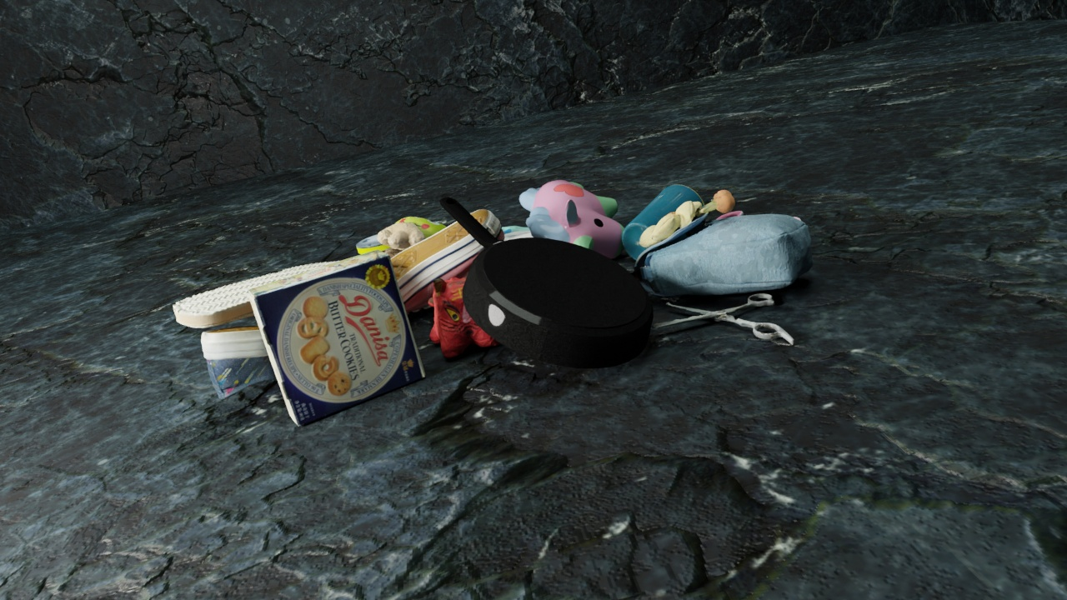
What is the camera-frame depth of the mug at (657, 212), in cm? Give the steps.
Edges: (630, 257), (697, 192)
Real size across the line of sight ~ 13.1 cm
Size in the image = sqrt((697 - 630)**2 + (257 - 192)**2) = 93 px
Focal length ~ 760 px
Distance = focal length * real size / size in the image = 760 * 13.1 / 93 = 107.1 cm
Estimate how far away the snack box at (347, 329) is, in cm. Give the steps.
Edges: (269, 361), (408, 316)
Real size across the line of sight ~ 15.2 cm
Size in the image = sqrt((408 - 269)**2 + (361 - 316)**2) = 146 px
Distance = focal length * real size / size in the image = 760 * 15.2 / 146 = 79.1 cm
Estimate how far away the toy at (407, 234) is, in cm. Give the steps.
Edges: (388, 249), (439, 222)
Real size across the line of sight ~ 8.5 cm
Size in the image = sqrt((439 - 388)**2 + (249 - 222)**2) = 58 px
Distance = focal length * real size / size in the image = 760 * 8.5 / 58 = 111.4 cm
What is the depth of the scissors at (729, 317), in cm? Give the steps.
Edges: (654, 325), (794, 341)
Real size across the line of sight ~ 14.8 cm
Size in the image = sqrt((794 - 654)**2 + (341 - 325)**2) = 141 px
Distance = focal length * real size / size in the image = 760 * 14.8 / 141 = 79.8 cm
